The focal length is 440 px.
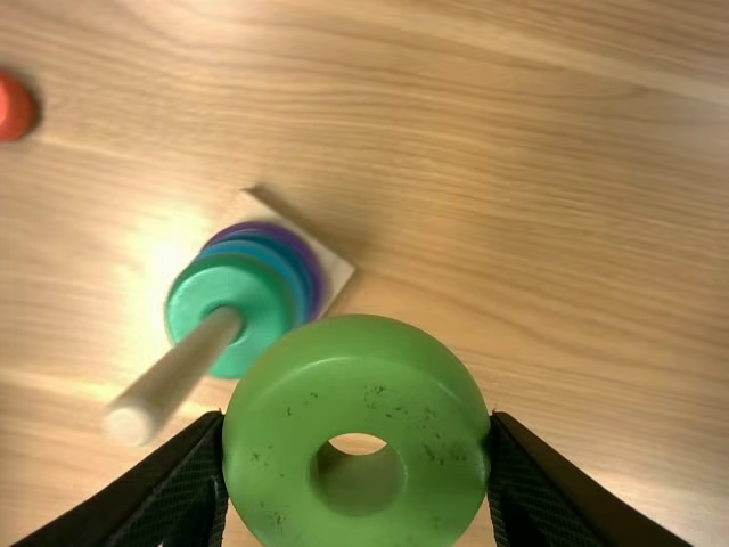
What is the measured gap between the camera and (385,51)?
0.264 metres

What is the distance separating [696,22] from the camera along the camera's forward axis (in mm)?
263

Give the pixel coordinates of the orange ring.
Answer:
(15,107)

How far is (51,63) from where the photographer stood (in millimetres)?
263

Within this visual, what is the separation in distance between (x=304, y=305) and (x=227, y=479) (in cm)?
14.2

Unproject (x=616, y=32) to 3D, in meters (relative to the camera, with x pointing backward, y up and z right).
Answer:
(-0.264, 0.147, 0.157)

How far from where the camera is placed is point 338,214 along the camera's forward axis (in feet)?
0.930

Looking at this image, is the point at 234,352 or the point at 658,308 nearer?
the point at 234,352

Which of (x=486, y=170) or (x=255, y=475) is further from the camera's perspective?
(x=486, y=170)

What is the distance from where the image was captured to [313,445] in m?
0.081

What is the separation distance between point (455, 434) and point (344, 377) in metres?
0.023

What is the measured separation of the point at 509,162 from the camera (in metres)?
0.278

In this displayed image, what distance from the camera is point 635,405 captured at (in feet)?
1.029

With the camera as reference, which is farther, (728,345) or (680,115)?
(728,345)

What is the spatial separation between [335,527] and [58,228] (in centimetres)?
28.5

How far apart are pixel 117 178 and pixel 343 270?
154mm

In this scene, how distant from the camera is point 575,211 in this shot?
0.285m

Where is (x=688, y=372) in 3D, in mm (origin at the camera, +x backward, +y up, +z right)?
(-309, -68, 234)
